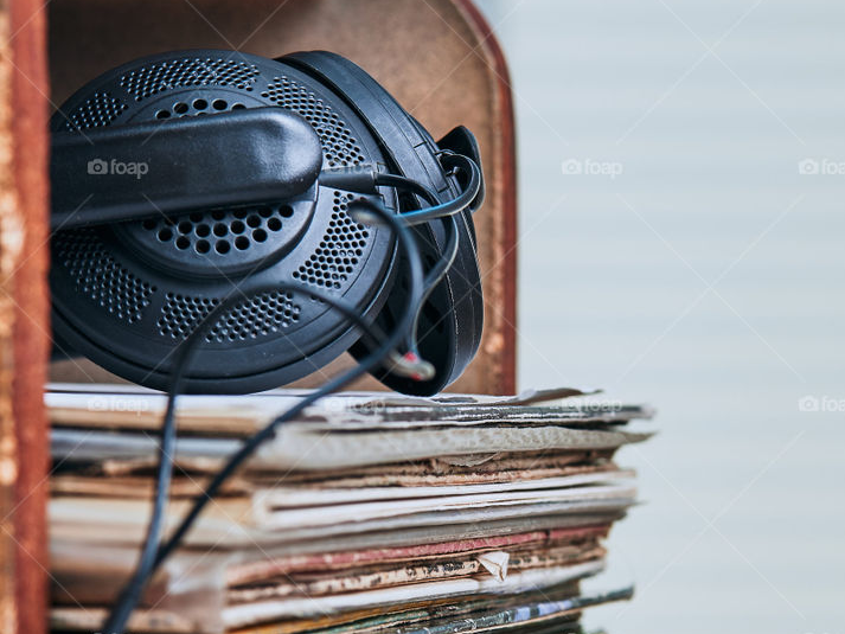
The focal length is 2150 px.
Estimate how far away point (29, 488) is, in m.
0.438
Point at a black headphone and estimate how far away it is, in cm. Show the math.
Location: (257, 222)
Edges: (53, 198), (475, 250)
Span in pixels = sqrt((475 - 53)**2 + (250 - 198)**2) = 425 px
Actual span ~ 11.1 cm
Distance = focal length * actual span / span in pixels = 2150 * 11.1 / 425 = 56.2 cm
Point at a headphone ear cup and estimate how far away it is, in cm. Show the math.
Location: (427, 170)
Edges: (345, 57), (458, 376)
Span in pixels = sqrt((458 - 345)**2 + (376 - 57)**2) = 338 px
Actual span ~ 9.5 cm
Distance = focal length * actual span / span in pixels = 2150 * 9.5 / 338 = 60.4 cm
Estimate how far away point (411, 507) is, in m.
0.521
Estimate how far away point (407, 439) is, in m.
0.518
